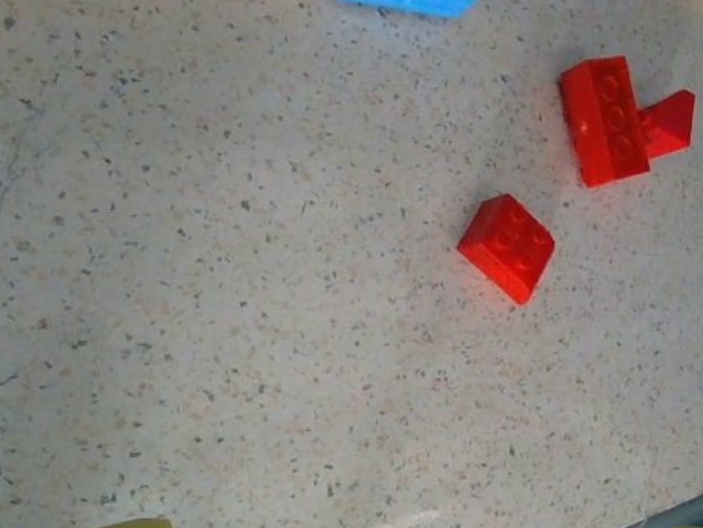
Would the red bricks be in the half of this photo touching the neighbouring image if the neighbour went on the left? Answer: no
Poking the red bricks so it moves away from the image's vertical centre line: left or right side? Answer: left
